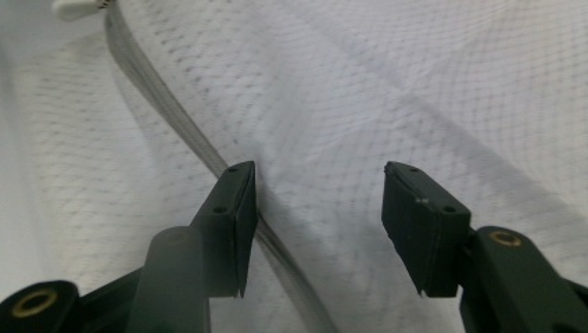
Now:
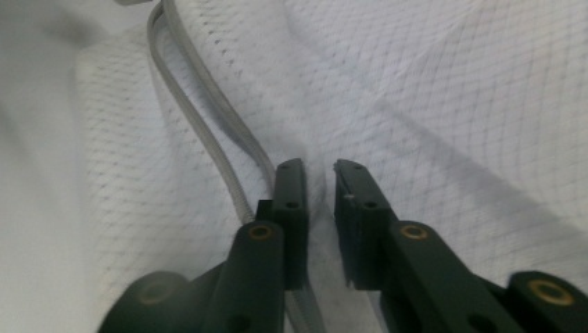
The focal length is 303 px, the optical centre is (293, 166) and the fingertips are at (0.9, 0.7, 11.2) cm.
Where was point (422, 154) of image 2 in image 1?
[446, 145]
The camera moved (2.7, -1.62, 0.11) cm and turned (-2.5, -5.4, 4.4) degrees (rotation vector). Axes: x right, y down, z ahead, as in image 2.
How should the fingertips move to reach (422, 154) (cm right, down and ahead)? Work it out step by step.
Match in image 1: (446, 145)
Lens distortion: small
With the camera's turn undone = (446, 145) rotated by (2.5, 5.4, -4.4) degrees = (482, 117)
Parallax in x = 482 - 422 = 60 px
Pixels from centre = 482 - 293 = 189 px
Depth = (focal length * move right - pixels from centre * move ahead) / parallax = (303 * 2.7 - 189 * 0.11) / 60 = (818.1 - 20.79) / 60 = 797.31 / 60 = 13.3 cm
Right of the camera = (x - centre x) * depth / focal length = (422 - 293) * 13.3 / 303 = 5.7 cm
Down from the camera = (y - centre y) * depth / focal length = (154 - 166) * 13.3 / 303 = -0.5 cm
From the fingertips = (right, down, depth) - fingertips = (5.7, -0.5, 13.3) - (0.9, 0.7, 11.2) = (4.8, -1.2, 2.1) cm
Between the fingers? no
